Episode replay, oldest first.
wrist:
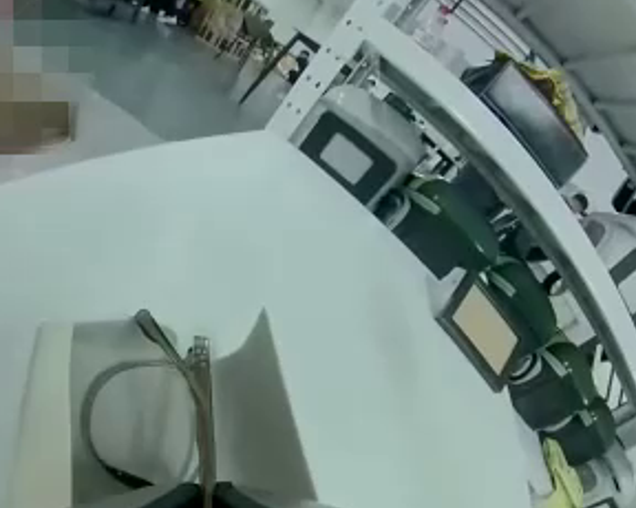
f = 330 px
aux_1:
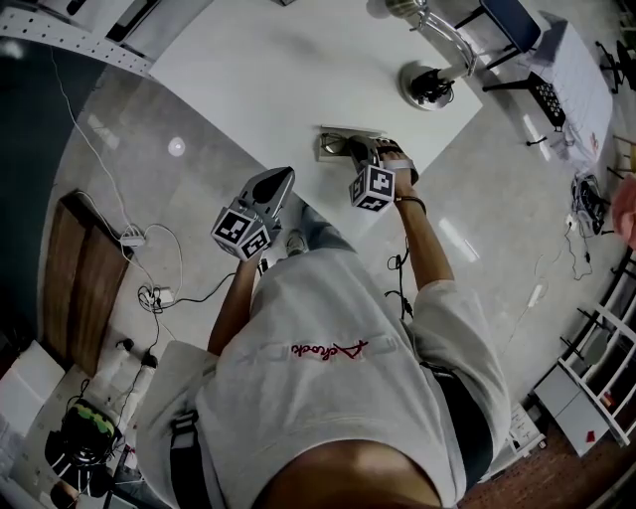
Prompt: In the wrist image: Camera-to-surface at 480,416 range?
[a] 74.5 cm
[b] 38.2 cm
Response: b

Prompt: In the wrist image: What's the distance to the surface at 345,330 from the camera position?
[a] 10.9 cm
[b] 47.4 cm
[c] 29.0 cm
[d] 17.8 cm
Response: c

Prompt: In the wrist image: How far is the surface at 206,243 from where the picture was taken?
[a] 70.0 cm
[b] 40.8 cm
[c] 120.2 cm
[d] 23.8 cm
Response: d

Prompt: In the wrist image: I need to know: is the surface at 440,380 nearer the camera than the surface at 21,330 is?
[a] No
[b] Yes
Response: a

